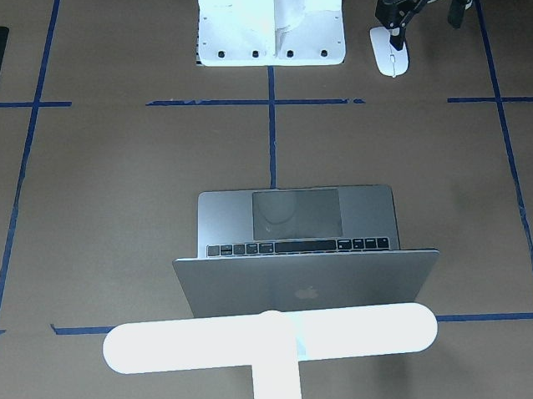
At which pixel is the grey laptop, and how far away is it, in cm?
(283, 249), 87.7 cm
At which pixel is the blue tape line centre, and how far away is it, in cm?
(272, 138), 96.5 cm
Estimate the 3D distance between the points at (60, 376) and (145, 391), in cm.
12.0
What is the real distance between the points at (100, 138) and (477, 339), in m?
0.682
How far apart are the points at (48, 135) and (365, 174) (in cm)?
52.7
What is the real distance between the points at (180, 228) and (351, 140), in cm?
31.8
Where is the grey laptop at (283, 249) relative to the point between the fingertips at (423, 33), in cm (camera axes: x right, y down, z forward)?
-19.2, 28.5, 11.0
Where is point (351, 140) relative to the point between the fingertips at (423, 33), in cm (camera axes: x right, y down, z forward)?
-8.3, 10.1, 20.6
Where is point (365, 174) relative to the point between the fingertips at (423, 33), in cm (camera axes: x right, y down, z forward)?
-6.2, 16.1, 18.2
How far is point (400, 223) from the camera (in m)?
0.911
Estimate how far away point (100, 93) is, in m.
0.988
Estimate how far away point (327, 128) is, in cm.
98.0
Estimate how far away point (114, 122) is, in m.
0.967
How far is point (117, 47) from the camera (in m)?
1.031
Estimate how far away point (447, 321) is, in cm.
84.1
